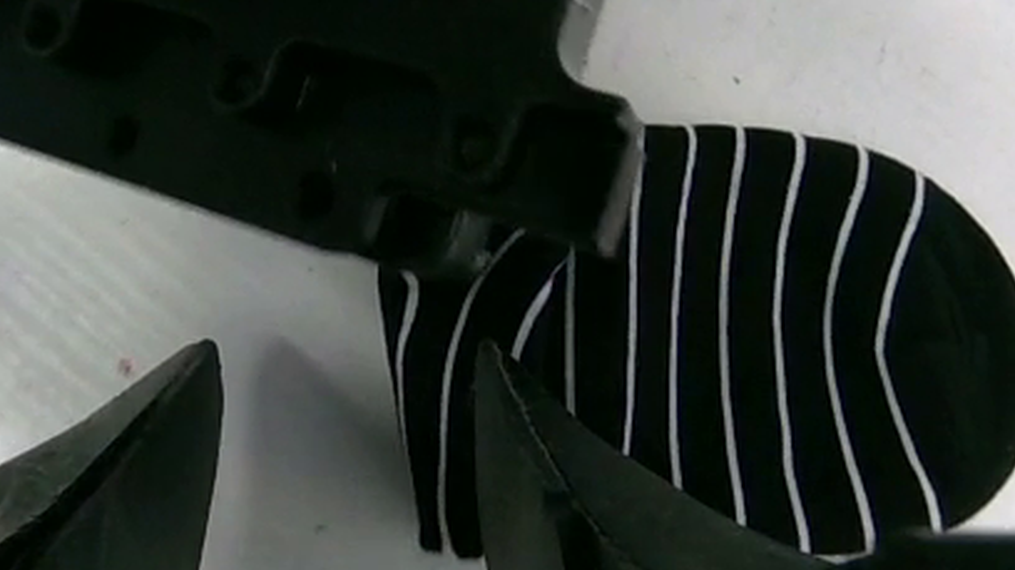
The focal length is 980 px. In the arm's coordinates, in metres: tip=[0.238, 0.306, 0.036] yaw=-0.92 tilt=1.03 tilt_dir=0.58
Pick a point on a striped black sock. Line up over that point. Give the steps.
Striped black sock: pixel (802, 337)
Spot straight below the gripper: (330, 377)
Gap right in the picture ≈ 0.091 m
Gap up in the picture ≈ 0.009 m
Picture right, in the arm's axes = (cos(yaw), sin(yaw)) = (cos(-0.92), sin(-0.92)) = (0.606, -0.796)
Picture up, in the arm's axes = (-sin(yaw), cos(yaw)) = (0.796, 0.606)
Move = gap right * picture right + gap up * picture up = 0.091 * (0.606, -0.796) + 0.009 * (0.796, 0.606) = (0.062, -0.067) m
Goal = tip + move = (0.238, 0.306) + (0.062, -0.067) = (0.300, 0.239) m
Distance to move = sqrt(0.062^2 + (-0.067)^2) = 0.091 m
Lined up already (within 0.02 m)? 0.091 >= 0.02, so no
